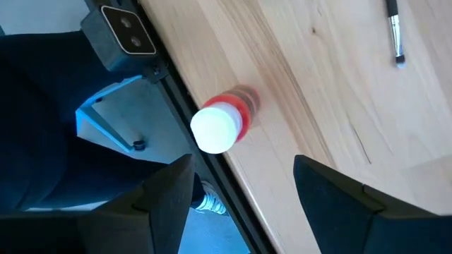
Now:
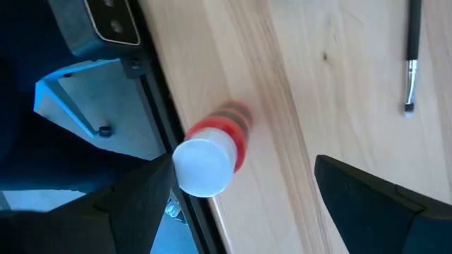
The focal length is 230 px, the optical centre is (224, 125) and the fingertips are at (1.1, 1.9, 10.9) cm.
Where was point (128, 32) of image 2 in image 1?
[145, 44]
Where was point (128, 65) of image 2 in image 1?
[151, 72]
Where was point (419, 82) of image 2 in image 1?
[404, 34]
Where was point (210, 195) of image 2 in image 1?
[224, 151]
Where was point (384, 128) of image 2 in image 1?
[381, 83]
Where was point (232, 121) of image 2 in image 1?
[239, 98]
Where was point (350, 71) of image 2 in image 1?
[339, 38]
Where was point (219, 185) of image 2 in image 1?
[230, 141]
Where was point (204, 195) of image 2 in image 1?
[218, 152]
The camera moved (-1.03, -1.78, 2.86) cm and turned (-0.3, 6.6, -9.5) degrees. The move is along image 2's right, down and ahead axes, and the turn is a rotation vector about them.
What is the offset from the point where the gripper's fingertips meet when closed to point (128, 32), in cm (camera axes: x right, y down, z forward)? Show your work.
Same point in image 1: (145, 44)
Lens distortion: small
Corrected for the turn = (145, 44) rotated by (0.3, -6.6, 9.5) degrees = (130, 24)
Parallax in y = 24 - 32 = -8 px, too small to triangulate
Estimated depth ~ 16.7 cm
Right of the camera = (x - centre x) * depth / focal length = (128 - 224) * 16.7 / 230 = -7.0 cm
Down from the camera = (y - centre y) * depth / focal length = (32 - 125) * 16.7 / 230 = -6.8 cm
From the fingertips = (right, down, depth) - fingertips = (-7.0, -6.8, 16.7) - (1.1, 1.9, 10.9) = (-8.1, -8.7, 5.8) cm
Between the fingers? no
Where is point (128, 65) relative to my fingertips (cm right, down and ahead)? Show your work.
Same point in image 1: (151, 72)
Lens distortion: small
Corrected for the turn = (151, 72) rotated by (0.3, -6.6, 9.5) degrees = (131, 54)
Parallax in y = 54 - 65 = -11 px
Pixels from centre = 54 - 125 = -71 px
Depth = (focal length * move down - pixels from centre * move ahead) / parallax = (230 * (-1.78) - (-71) * 2.86) / (-11) = (-409.4 - (-203.06)) / (-11) = -206.34 / (-11) = 18.8 cm
Right of the camera = (x - centre x) * depth / focal length = (128 - 224) * 18.8 / 230 = -7.8 cm
Down from the camera = (y - centre y) * depth / focal length = (65 - 125) * 18.8 / 230 = -4.9 cm
From the fingertips = (right, down, depth) - fingertips = (-7.8, -4.9, 18.8) - (1.1, 1.9, 10.9) = (-8.9, -6.8, 7.9) cm
Between the fingers? no
